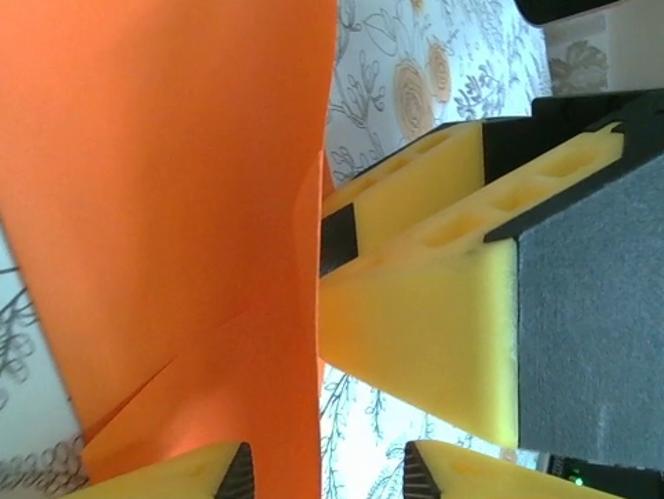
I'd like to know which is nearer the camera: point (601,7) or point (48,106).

Point (48,106).

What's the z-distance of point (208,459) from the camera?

About 80 mm.

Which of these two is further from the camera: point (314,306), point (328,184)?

Point (328,184).

